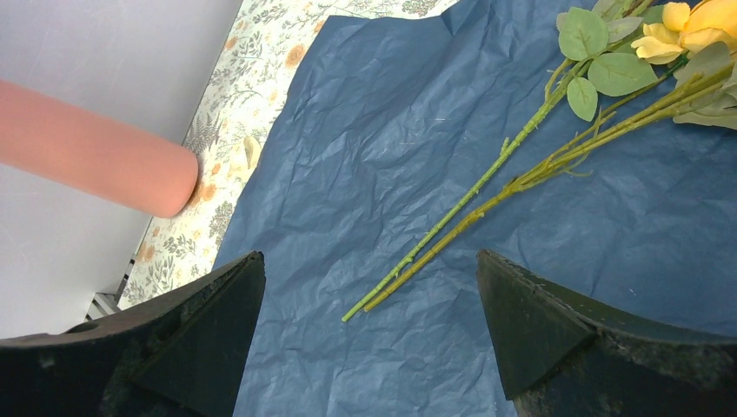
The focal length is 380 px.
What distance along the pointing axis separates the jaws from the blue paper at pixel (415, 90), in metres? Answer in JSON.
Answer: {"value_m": 0.250}
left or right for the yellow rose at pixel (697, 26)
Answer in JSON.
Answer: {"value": "right"}
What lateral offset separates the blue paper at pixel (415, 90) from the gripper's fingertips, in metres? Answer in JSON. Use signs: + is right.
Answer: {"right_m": 0.044}
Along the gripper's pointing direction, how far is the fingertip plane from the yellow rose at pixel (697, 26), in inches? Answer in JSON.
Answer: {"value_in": 5.9}
